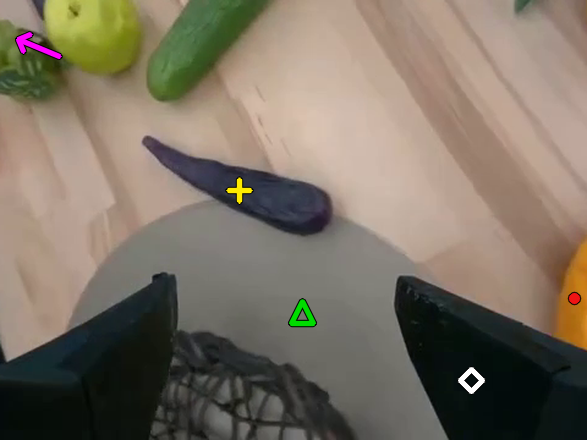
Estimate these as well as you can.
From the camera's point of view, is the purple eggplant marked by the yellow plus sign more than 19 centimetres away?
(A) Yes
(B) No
A
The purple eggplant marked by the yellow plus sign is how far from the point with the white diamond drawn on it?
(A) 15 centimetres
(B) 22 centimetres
B
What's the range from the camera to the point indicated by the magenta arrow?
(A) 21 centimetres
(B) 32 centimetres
B
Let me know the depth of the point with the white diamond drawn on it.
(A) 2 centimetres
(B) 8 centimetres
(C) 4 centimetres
B
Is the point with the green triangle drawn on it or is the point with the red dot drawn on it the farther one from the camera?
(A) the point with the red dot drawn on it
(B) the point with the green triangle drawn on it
B
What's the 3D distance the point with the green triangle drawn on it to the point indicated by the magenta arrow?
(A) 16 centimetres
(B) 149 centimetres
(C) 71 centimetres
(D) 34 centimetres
D
